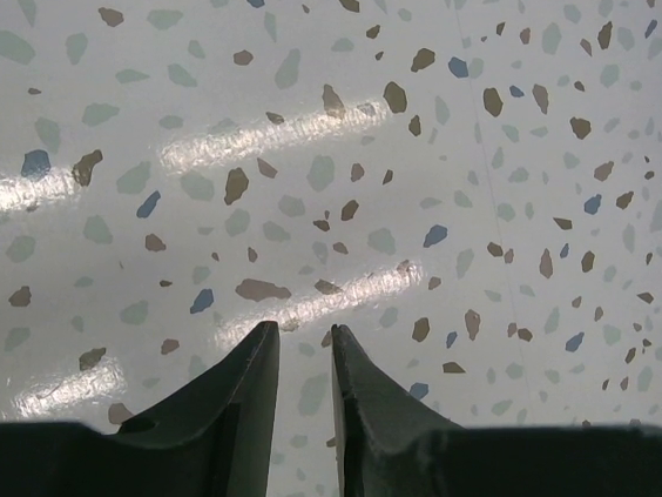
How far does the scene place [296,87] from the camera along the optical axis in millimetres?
257

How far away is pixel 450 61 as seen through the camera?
0.288 metres

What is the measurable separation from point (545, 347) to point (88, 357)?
29.6cm

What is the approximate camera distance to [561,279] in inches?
12.97

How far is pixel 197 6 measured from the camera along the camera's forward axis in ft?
0.778

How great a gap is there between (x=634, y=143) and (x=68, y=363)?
404 mm

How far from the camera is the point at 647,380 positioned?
0.366 meters

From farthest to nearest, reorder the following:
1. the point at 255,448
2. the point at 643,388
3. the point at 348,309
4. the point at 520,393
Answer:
the point at 643,388 → the point at 520,393 → the point at 348,309 → the point at 255,448

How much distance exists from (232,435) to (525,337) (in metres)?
0.287

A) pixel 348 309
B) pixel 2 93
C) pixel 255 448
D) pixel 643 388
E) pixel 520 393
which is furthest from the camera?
pixel 643 388

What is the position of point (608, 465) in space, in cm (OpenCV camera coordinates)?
(1.9, 1.5, 3.1)

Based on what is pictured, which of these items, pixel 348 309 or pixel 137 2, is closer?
pixel 137 2

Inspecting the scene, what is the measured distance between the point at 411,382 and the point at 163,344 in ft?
0.506

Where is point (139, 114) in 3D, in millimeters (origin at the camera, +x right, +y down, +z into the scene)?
(-97, -68, 231)

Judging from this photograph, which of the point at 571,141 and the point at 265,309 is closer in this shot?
the point at 265,309

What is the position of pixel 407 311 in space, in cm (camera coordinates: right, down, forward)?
(4.9, 4.0, 28.9)

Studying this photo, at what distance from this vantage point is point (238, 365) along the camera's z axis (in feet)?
0.336

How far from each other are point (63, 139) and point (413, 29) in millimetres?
205

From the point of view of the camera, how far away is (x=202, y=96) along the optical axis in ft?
0.790

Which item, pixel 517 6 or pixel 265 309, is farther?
pixel 517 6

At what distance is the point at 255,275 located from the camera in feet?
0.839

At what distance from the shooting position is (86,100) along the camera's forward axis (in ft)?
0.731

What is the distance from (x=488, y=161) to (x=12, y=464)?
0.307 metres
